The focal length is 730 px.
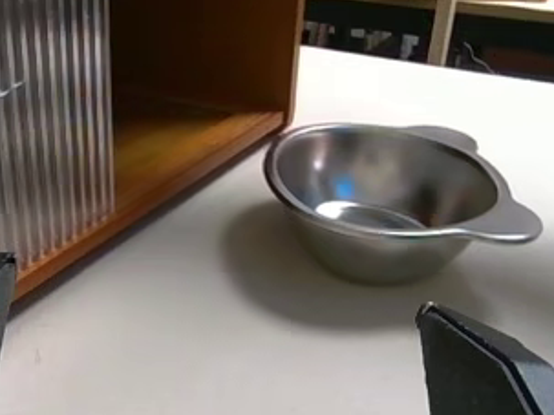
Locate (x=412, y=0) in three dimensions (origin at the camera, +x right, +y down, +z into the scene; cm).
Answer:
(17.3, -26.9, 98.9)

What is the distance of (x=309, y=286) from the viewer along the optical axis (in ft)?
1.119

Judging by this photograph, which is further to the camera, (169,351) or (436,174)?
(436,174)

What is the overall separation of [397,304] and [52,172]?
6.43 inches

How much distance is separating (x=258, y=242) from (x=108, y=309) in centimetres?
9.6

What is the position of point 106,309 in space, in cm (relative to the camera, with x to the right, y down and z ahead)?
(-7.4, 4.5, 30.6)

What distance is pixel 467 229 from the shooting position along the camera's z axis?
31.9cm

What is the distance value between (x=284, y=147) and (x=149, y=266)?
0.098m

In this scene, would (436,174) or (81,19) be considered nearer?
(81,19)

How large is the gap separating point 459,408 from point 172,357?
0.641 ft

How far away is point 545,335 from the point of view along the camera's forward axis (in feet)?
1.062

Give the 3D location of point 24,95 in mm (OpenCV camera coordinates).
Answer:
(-96, -43, 268)

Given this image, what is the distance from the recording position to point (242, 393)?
269mm

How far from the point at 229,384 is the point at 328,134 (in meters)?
0.178

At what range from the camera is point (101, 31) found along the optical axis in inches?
11.79

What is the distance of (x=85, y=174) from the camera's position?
0.311 m

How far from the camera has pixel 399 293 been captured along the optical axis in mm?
341

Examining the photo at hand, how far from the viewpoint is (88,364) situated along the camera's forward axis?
0.270 m

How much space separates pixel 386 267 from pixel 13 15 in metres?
0.188

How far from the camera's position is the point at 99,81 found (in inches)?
12.04

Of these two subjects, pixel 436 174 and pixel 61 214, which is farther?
pixel 436 174
